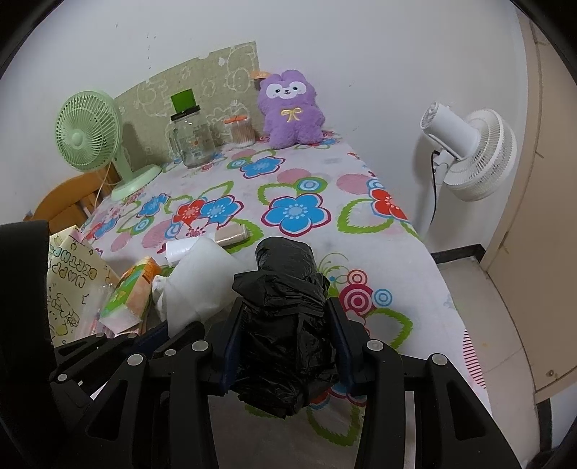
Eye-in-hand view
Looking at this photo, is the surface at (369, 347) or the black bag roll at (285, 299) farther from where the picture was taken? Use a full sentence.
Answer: Between the surface at (369, 347) and the black bag roll at (285, 299), the object deeper in the scene is the black bag roll at (285, 299).
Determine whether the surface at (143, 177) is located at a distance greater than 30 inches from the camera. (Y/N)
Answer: N
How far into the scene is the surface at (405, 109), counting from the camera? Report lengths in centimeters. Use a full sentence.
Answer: Relative to the camera, the surface at (405, 109) sits at a depth of 49.3 centimeters.
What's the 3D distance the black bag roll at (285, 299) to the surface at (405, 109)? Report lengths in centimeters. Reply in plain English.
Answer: Straight-line distance, the black bag roll at (285, 299) to the surface at (405, 109): 68.2 centimeters.
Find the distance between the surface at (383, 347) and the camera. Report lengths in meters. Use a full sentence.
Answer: The surface at (383, 347) sits 0.072 meters from the camera.
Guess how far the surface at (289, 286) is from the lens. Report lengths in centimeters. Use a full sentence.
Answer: Seen from the camera, the surface at (289, 286) lies at a depth of 9.9 centimeters.
